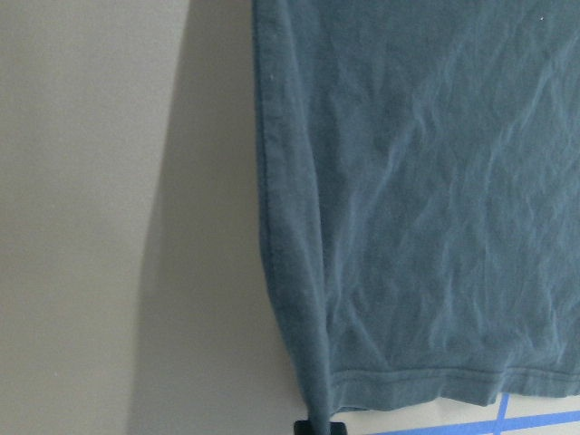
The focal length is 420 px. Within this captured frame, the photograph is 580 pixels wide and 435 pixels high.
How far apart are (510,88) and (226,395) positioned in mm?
256

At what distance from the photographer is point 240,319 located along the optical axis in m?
0.194

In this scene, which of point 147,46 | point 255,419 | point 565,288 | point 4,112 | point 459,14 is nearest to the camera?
point 4,112

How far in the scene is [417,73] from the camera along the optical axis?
0.233m

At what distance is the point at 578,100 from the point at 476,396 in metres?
0.234

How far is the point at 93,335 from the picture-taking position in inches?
6.38

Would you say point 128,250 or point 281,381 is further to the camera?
point 281,381

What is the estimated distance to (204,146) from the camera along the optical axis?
0.176 meters

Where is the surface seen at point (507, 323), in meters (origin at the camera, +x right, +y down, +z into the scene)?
(0.154, 0.074, 0.300)

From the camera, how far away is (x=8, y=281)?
0.478 feet

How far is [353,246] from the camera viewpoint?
224 millimetres

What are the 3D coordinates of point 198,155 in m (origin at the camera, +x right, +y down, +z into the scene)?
(-0.038, -0.027, 0.176)

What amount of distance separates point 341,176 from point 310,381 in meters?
0.099

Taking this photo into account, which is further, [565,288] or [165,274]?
[565,288]

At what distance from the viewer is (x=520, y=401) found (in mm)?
331

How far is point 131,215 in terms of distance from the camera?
16.5 centimetres

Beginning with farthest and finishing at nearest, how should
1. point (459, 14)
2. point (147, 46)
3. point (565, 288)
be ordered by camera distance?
point (565, 288) → point (459, 14) → point (147, 46)

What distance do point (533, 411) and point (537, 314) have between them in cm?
8.8

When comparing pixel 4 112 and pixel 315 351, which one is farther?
pixel 315 351

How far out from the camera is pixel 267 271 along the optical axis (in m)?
0.168

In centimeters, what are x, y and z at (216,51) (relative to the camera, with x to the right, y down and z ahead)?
(-3.1, -7.0, 17.5)

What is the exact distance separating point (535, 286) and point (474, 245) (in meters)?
0.083

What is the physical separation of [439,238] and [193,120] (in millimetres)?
164
